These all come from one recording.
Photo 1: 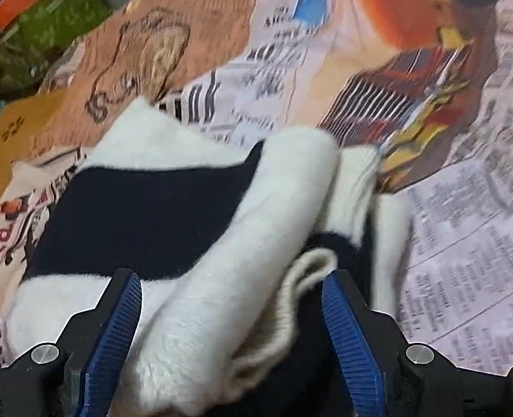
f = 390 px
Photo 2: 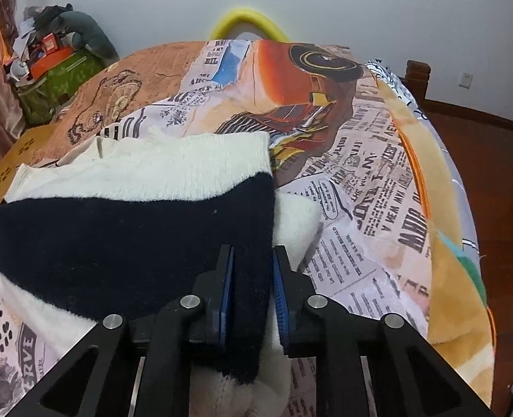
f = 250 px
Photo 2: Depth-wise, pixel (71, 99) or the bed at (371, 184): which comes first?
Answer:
The bed at (371, 184).
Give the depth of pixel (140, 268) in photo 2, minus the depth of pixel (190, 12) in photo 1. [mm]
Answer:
-432 millimetres.
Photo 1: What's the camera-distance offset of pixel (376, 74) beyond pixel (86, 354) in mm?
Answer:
243 millimetres.
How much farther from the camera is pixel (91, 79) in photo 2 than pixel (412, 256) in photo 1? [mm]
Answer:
336 millimetres.
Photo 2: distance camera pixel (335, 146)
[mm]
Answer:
246 millimetres.
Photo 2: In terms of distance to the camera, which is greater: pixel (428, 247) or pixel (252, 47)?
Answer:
Pixel (252, 47).
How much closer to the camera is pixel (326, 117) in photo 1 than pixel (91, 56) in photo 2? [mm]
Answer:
866 millimetres.
